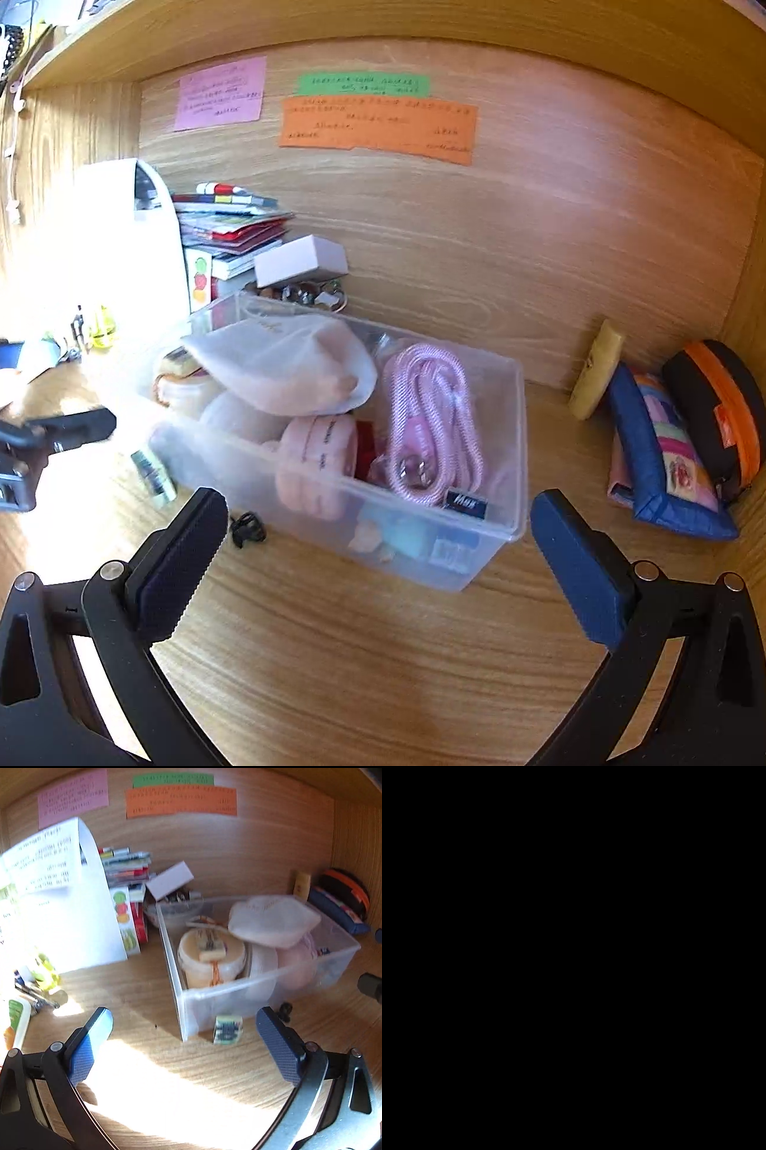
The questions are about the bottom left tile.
<question>How far is the black clip at (x=284, y=1012) from where the picture was taken in inches? Answer in a sentence.</question>
<answer>From where the picture was taken, the black clip at (x=284, y=1012) is about 7.0 in away.</answer>
<question>Which one is less deep in the scene, the white pouch at (x=272, y=921) or the yellow-green bottle at (x=43, y=970)? Answer in a sentence.</question>
<answer>Out of the white pouch at (x=272, y=921) and the yellow-green bottle at (x=43, y=970), closest to the camera is the white pouch.</answer>
<question>How far away from the viewer does the curled paper at (x=66, y=900) sit in inches? Answer in a sentence.</question>
<answer>In this image, the depth of the curled paper at (x=66, y=900) is roughly 7.3 in.</answer>
<question>From this vantage point, how far off is the round cream tin at (x=191, y=952) in inches? Answer in a sentence.</question>
<answer>The depth of the round cream tin at (x=191, y=952) is 6.5 in.</answer>
